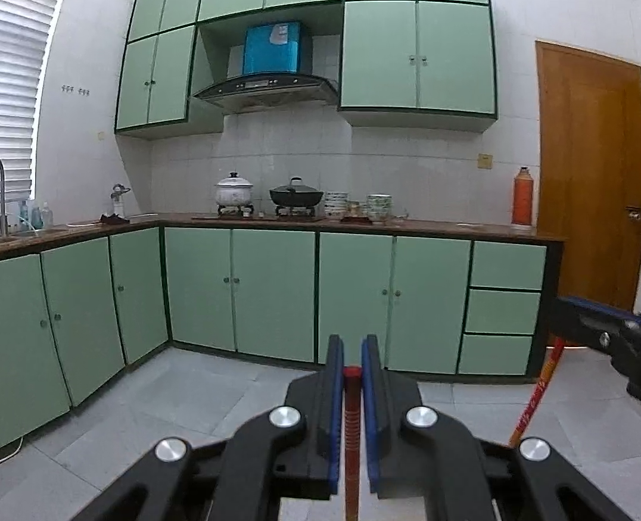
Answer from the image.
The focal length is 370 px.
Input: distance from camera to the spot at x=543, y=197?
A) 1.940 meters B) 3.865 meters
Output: A) 1.940 meters
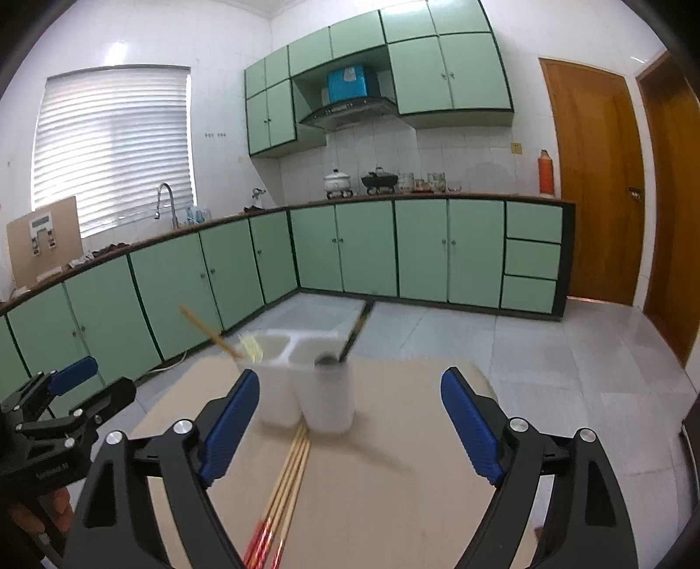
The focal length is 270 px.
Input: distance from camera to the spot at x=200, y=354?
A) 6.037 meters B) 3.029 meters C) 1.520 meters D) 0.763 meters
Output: C) 1.520 meters
